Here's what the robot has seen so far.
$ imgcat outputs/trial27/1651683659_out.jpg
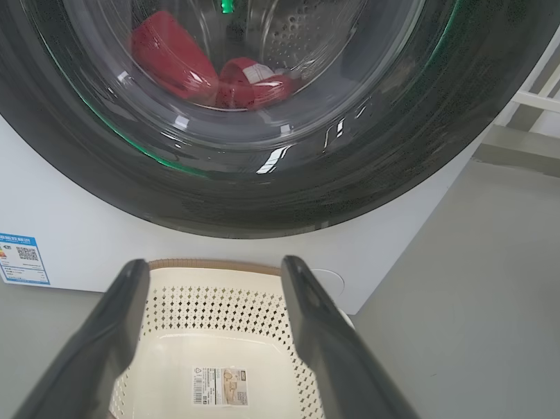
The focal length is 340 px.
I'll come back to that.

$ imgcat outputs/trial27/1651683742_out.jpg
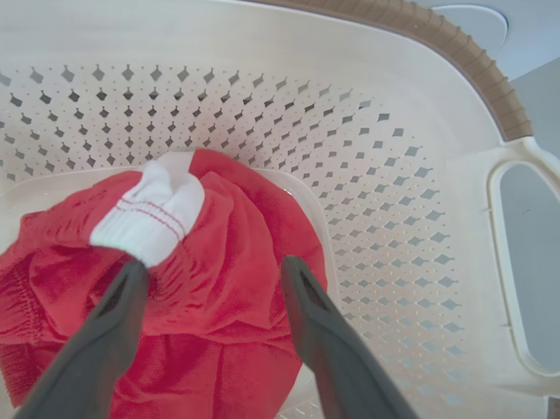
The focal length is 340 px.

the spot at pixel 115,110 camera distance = 15.9 cm
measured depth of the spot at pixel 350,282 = 27.0 cm
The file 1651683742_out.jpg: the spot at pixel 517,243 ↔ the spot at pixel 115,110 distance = 40.9 cm
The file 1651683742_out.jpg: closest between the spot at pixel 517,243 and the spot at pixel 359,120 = The spot at pixel 359,120
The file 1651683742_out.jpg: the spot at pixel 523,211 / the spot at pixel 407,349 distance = 27.0 cm
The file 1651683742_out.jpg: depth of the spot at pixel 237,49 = 14.4 cm
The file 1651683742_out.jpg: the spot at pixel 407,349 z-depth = 22.2 cm
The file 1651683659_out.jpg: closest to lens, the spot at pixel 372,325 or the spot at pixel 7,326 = The spot at pixel 7,326
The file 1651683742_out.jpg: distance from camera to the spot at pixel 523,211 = 40.3 cm
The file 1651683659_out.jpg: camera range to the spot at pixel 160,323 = 46.3 cm
